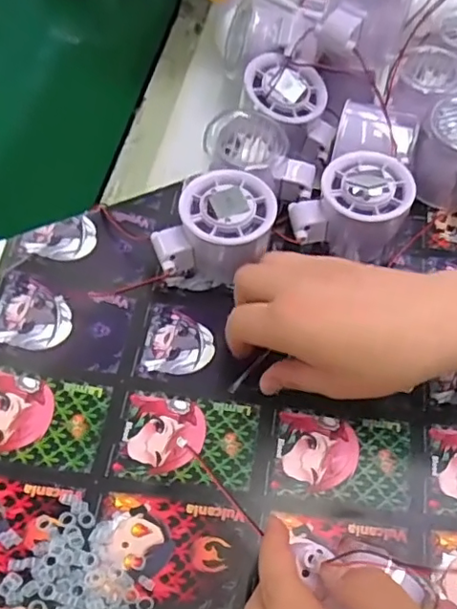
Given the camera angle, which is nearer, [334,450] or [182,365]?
[334,450]

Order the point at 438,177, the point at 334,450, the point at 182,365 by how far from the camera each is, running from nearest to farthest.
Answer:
the point at 334,450 → the point at 182,365 → the point at 438,177

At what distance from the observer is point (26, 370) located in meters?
0.35

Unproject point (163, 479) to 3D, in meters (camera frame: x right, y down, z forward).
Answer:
(-0.038, 0.104, 0.316)

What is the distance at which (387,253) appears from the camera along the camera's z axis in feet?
1.36

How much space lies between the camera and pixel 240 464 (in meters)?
0.32

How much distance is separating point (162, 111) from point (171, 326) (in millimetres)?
214

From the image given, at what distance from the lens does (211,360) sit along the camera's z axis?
14.40 inches

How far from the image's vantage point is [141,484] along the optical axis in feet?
1.03

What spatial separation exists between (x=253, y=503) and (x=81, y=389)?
0.13 m

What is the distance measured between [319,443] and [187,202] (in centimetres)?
17.0

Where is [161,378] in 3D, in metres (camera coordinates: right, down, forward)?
(-0.042, 0.050, 0.358)

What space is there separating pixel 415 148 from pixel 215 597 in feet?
1.08

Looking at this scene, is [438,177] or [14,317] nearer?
[14,317]

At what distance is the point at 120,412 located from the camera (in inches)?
13.54

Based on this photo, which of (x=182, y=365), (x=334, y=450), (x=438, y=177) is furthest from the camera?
(x=438, y=177)

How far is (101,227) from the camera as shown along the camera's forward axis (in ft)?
1.36

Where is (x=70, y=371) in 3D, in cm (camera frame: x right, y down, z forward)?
(-9.7, 4.6, 35.8)

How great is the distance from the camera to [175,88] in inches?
21.09

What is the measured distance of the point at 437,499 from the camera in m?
0.30

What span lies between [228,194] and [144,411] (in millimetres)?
143

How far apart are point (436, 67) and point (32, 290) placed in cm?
33.7
